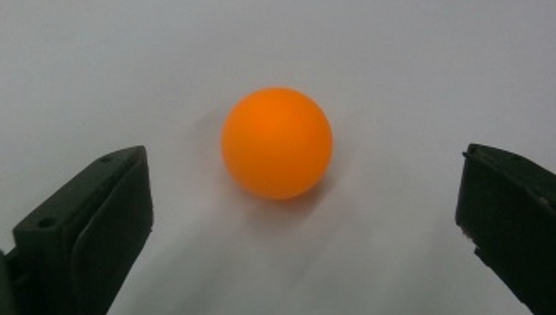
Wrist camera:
If you stretched a string from the spot at pixel 95,307 straight to the ball seen at 277,141, how long would it be? Use millimeters. Answer "absent" if you can't see it.
68 mm
What is the depth value of the spot at pixel 358,266? Use millimeters.
136 mm
